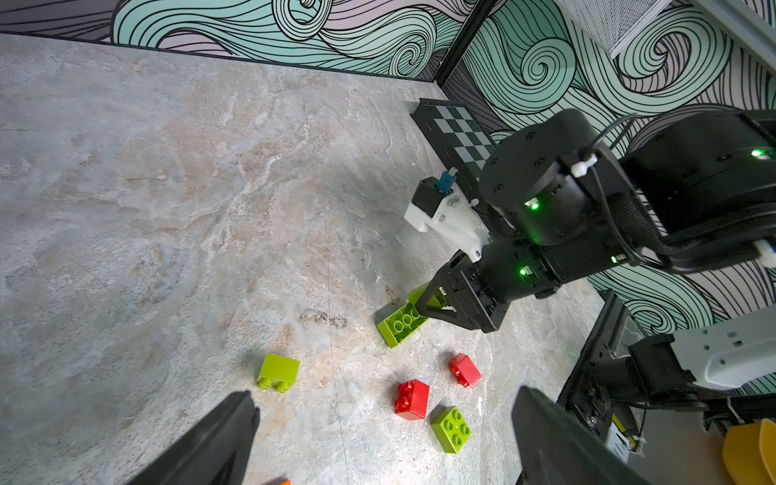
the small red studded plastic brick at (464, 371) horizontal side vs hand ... Right.
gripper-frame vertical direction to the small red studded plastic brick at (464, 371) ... Down.
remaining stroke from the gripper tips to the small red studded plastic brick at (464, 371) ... 18 centimeters.
